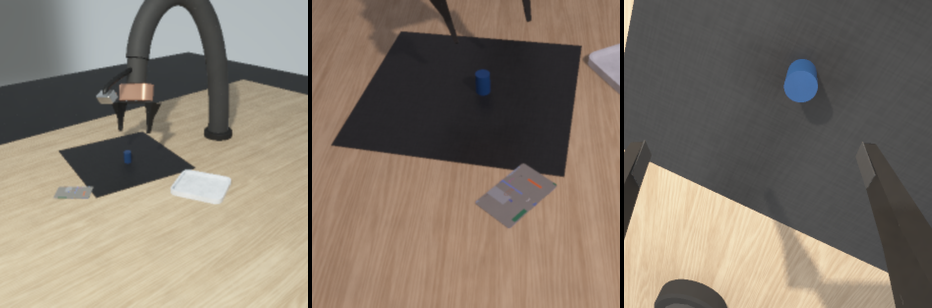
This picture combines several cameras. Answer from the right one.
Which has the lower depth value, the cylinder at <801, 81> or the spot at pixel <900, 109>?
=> cylinder at <801, 81>
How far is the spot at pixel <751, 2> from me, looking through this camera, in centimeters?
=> 16.4
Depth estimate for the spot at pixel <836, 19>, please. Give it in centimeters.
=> 16.5
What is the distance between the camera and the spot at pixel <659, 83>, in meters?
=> 0.203
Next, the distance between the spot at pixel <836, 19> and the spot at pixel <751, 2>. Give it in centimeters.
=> 5.7
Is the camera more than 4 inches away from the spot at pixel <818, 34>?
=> Yes.
